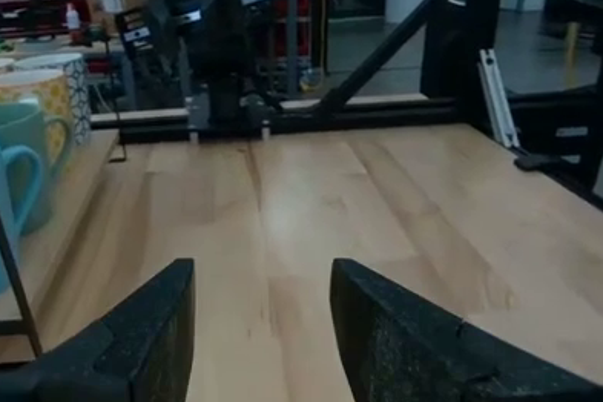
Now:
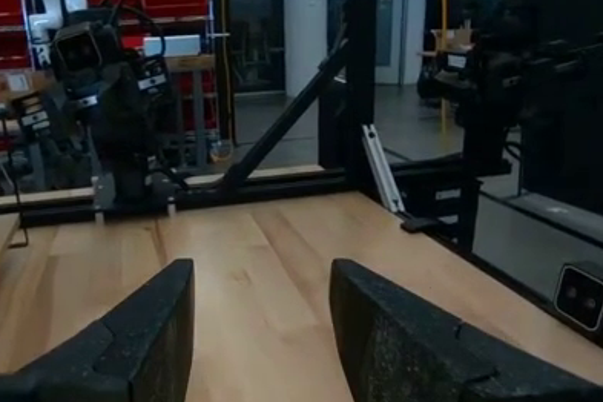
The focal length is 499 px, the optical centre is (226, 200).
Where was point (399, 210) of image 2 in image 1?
[514, 146]
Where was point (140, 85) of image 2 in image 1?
[243, 0]
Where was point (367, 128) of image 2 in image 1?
[485, 53]
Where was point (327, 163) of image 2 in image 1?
[431, 93]
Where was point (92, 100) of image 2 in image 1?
[195, 16]
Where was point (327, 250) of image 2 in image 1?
[429, 183]
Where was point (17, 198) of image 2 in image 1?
[117, 115]
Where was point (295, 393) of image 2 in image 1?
hidden
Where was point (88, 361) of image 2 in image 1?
on the gripper
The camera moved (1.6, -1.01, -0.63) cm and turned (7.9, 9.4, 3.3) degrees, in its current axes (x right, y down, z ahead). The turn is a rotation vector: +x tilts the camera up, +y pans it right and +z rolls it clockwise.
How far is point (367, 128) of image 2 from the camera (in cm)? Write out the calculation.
In image 1: (485, 53)
Lens distortion: small
Corrected for the turn = (485, 53) rotated by (-7.9, -9.4, -3.3) degrees = (376, 121)
Parallax in x = 376 - 367 = 9 px, too small to triangulate
Depth ≈ 79.0 cm
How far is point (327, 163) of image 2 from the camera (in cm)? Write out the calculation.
In image 1: (431, 93)
Lens distortion: small
Corrected for the turn = (431, 93) rotated by (-7.9, -9.4, -3.3) degrees = (333, 158)
Parallax in x = 333 - 327 = 6 px, too small to triangulate
Depth ≈ 91.0 cm
